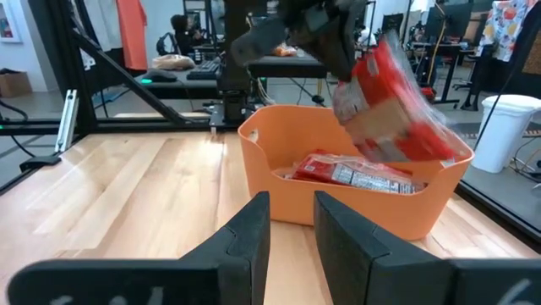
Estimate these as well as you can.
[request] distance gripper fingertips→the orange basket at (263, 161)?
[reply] 0.222 m
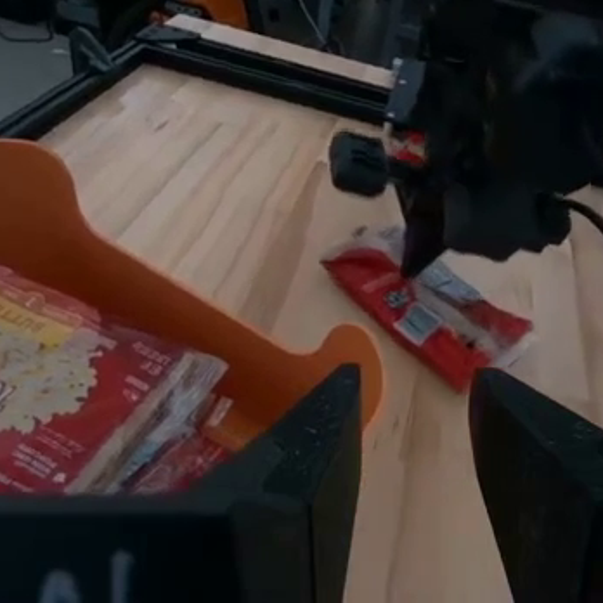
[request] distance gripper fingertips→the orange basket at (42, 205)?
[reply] 0.309 m
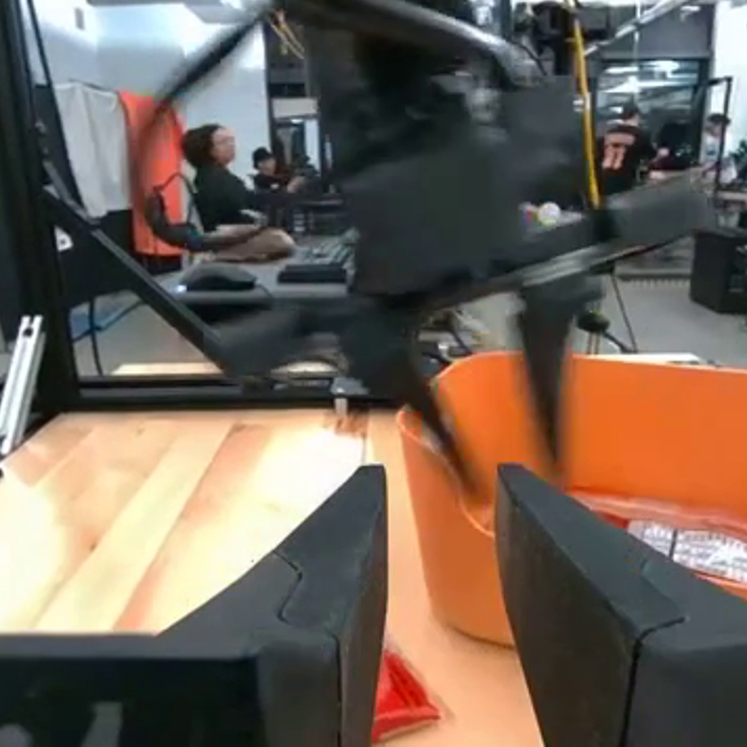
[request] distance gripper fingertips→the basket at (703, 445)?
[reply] 0.403 m
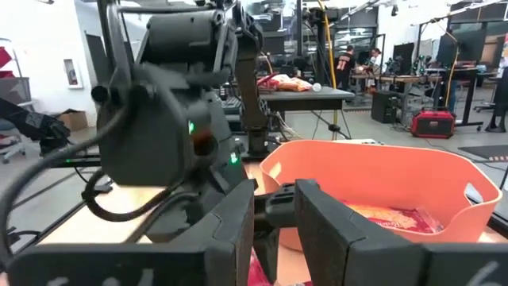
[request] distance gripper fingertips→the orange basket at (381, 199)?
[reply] 0.417 m
